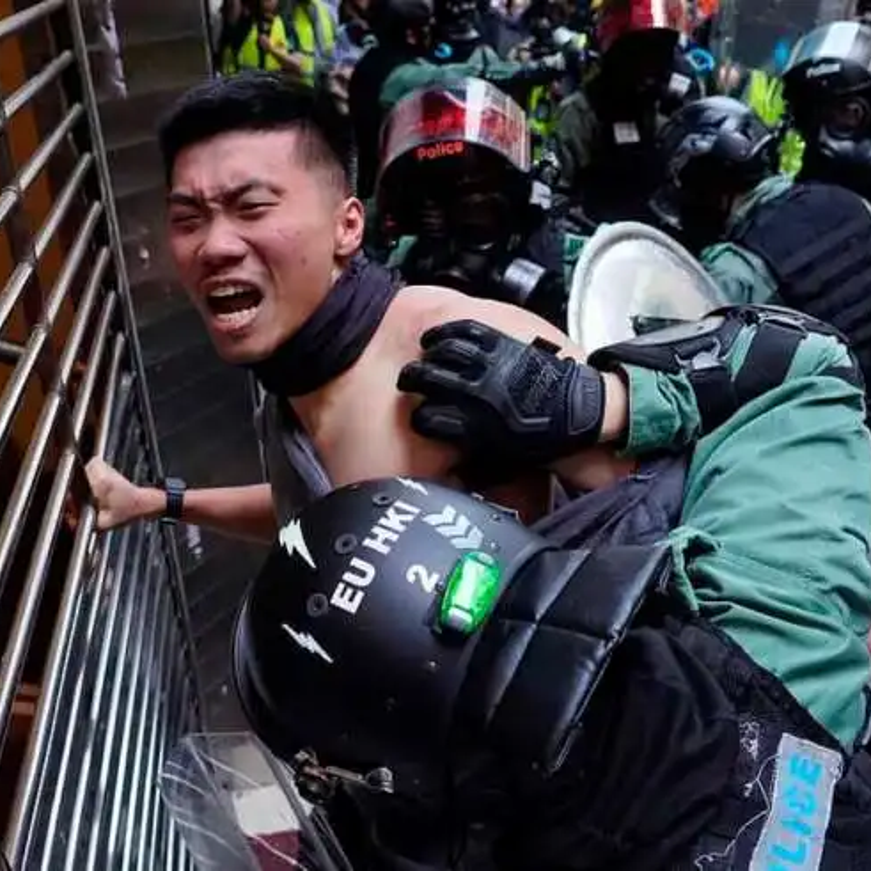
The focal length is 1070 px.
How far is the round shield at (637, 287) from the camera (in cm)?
244.7
